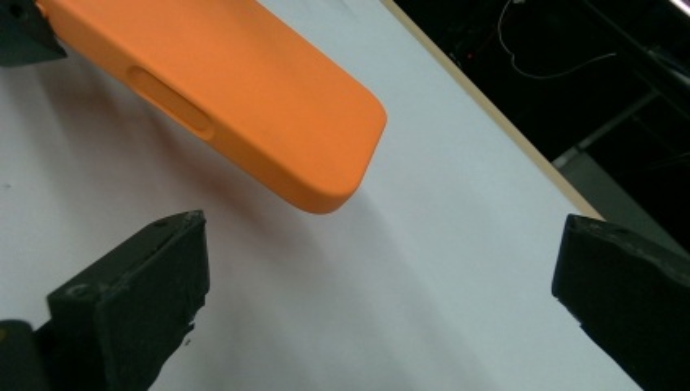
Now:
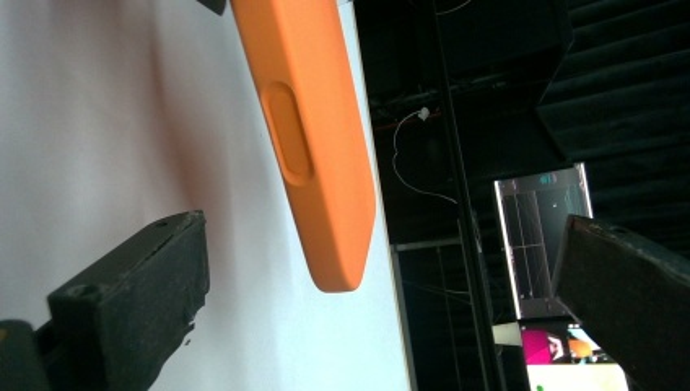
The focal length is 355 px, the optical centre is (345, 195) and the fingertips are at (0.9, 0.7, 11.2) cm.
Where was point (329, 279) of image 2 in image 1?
[303, 199]
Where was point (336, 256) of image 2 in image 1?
[295, 179]
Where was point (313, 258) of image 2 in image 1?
[278, 190]
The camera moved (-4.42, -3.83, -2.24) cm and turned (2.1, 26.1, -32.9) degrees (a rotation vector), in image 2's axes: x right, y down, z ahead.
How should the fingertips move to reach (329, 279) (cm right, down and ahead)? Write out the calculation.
In image 1: (303, 199)
Lens distortion: small
Corrected for the turn = (303, 199) rotated by (-2.1, -26.1, 32.9) degrees = (128, 134)
Disparity in x = 128 - 329 = -201 px
Pixels from centre = 128 - 345 = -217 px
Depth = (focal length · move right - pixels from centre · move ahead) / disparity = (355 · (-4.42) - (-217) · (-2.24)) / (-201) = (-1569.1 - 486.08) / (-201) = -2055.18 / (-201) = 10.2 cm
Right of the camera = (x - centre x) · depth / focal length = (329 - 345) · 10.2 / 355 = -0.5 cm
Down from the camera = (y - centre y) · depth / focal length = (279 - 195) · 10.2 / 355 = 2.4 cm
Offset = (right, down, depth) - fingertips = (-0.5, 2.4, 10.2) - (0.9, 0.7, 11.2) = (-1.4, 1.7, -1.0) cm
Between the fingers? maybe
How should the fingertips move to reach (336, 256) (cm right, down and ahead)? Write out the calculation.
In image 1: (295, 179)
Lens distortion: small
Corrected for the turn = (295, 179) rotated by (-2.1, -26.1, 32.9) degrees = (133, 110)
Disparity in x = 133 - 336 = -203 px
Pixels from centre = 133 - 345 = -212 px
Depth = (focal length · move right - pixels from centre · move ahead) / disparity = (355 · (-4.42) - (-212) · (-2.24)) / (-203) = (-1569.1 - 474.88) / (-203) = -2043.98 / (-203) = 10.1 cm
Right of the camera = (x - centre x) · depth / focal length = (336 - 345) · 10.1 / 355 = -0.3 cm
Down from the camera = (y - centre y) · depth / focal length = (256 - 195) · 10.1 / 355 = 1.7 cm
Offset = (right, down, depth) - fingertips = (-0.3, 1.7, 10.1) - (0.9, 0.7, 11.2) = (-1.2, 1.0, -1.1) cm
Between the fingers? yes
